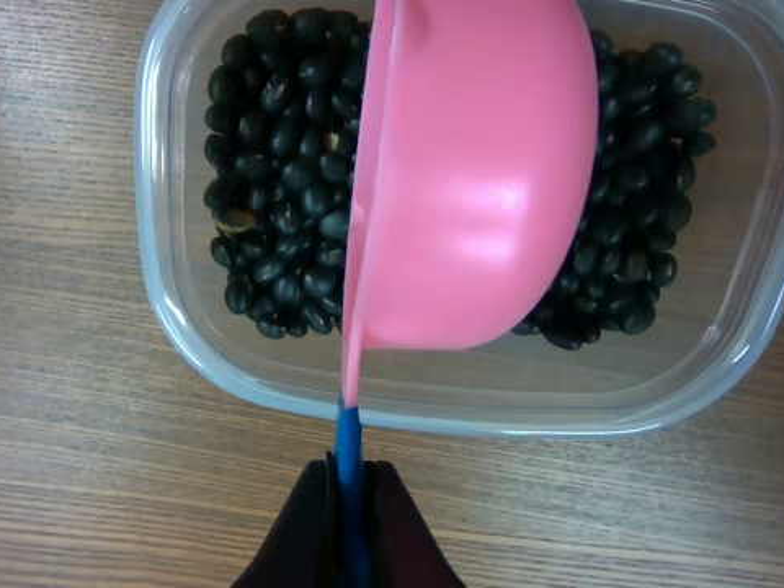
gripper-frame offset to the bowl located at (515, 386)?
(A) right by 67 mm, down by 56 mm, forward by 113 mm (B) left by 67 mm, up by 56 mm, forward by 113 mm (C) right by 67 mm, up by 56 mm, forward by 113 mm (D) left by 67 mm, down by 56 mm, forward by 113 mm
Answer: A
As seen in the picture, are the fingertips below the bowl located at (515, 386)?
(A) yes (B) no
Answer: A
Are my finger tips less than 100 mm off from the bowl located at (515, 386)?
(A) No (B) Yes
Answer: A
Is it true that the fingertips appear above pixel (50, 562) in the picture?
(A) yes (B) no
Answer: A
